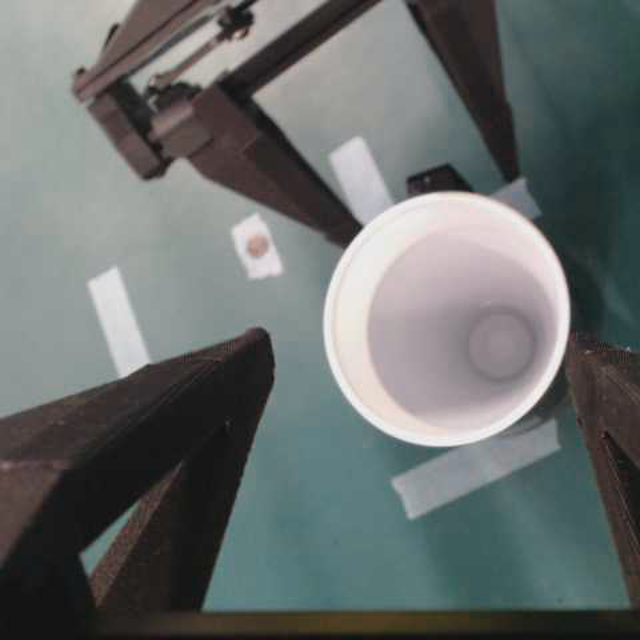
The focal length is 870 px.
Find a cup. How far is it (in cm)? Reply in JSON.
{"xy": [452, 318], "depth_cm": 32.6}
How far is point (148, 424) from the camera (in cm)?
11.0
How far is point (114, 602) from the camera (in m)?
0.115
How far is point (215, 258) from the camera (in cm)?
39.7
